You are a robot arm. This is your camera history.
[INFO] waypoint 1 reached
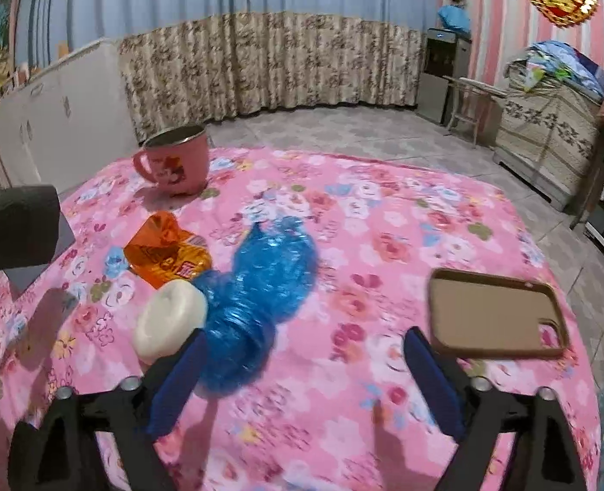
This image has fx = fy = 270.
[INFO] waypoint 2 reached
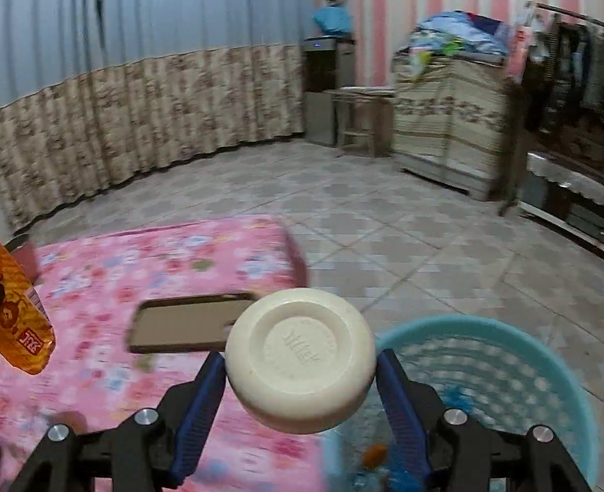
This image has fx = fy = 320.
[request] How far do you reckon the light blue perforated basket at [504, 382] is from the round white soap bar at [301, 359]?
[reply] About 0.289 m.
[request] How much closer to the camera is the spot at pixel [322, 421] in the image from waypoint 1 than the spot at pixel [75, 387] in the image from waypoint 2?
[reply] 0.115 m.
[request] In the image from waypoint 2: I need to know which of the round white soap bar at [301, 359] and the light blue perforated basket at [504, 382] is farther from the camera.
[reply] The light blue perforated basket.
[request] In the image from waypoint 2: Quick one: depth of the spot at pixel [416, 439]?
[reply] About 0.067 m.
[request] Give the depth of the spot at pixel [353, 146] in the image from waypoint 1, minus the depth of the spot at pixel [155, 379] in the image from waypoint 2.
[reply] 1.343 m.
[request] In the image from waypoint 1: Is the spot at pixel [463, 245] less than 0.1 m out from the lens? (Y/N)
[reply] N.
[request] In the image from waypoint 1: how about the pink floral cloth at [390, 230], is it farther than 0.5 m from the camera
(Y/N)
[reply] N.
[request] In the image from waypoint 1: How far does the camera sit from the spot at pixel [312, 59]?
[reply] About 1.928 m.
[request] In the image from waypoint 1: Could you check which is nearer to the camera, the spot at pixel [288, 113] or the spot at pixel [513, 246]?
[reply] The spot at pixel [513, 246].
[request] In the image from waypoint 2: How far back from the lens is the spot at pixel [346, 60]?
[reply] About 2.442 m.
